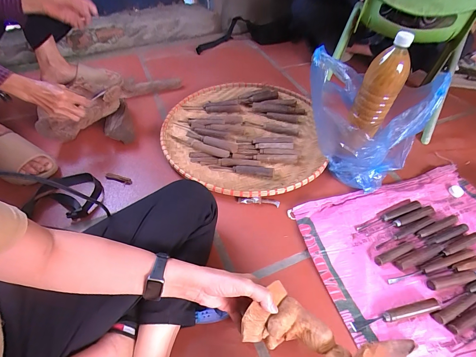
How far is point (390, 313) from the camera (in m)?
0.486
